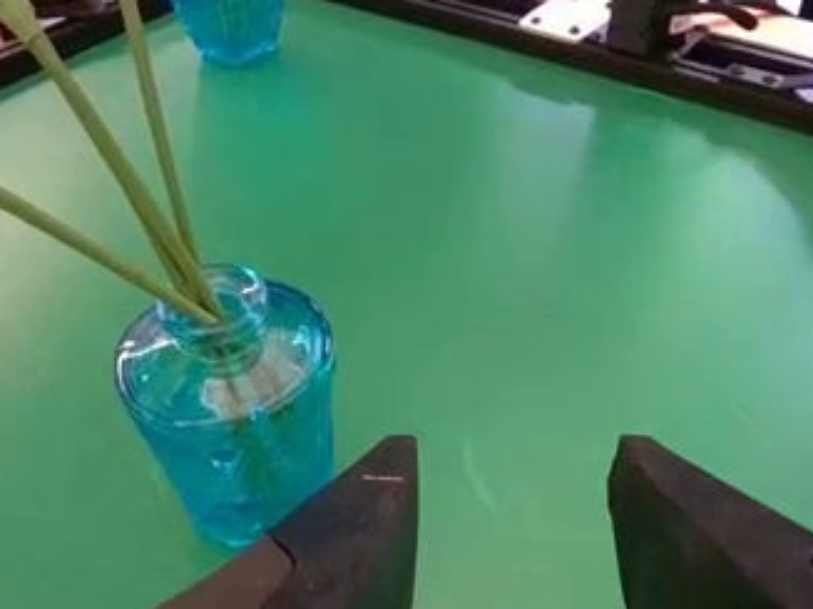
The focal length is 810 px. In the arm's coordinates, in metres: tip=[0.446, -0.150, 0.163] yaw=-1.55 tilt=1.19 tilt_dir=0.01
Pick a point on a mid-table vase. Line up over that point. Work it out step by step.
Mid-table vase: at (227, 391)
Going straight down, the gripper lands: below the image
Error right in the image ≈ -0.067 m
Error up in the image ≈ 0.105 m
Image right, in the arm's axes = (cos(yaw), sin(yaw)) = (cos(-1.55), sin(-1.55)) = (0.021, -1.000)
Image up, in the arm's axes = (-sin(yaw), cos(yaw)) = (1.000, 0.021)
Move = error right × image right + error up × image up = -0.067 × (0.021, -1.000) + 0.105 × (1.000, 0.021) = (0.104, 0.069) m
Target = tip + move = (0.446, -0.150) + (0.104, 0.069) = (0.550, -0.081) m
Length of the move = √(0.104² + 0.069²) = 0.125 m
Lined up before moving (within 0.02 m)? 0.125 ≥ 0.02, so no
